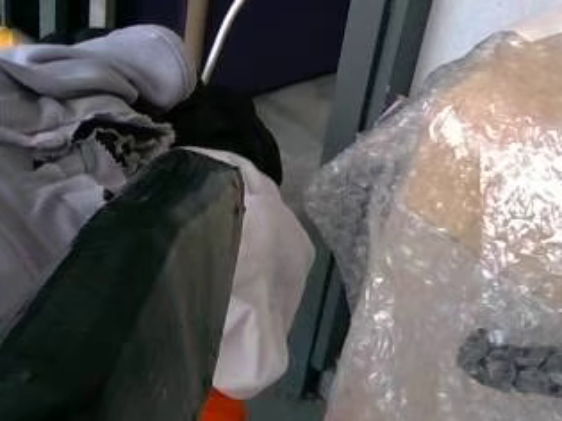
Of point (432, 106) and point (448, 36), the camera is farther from point (448, 36).
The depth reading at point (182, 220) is 82 mm.
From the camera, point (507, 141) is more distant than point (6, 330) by 158 mm.
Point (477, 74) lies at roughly 239 mm from the camera.
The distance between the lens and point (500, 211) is 229 mm.
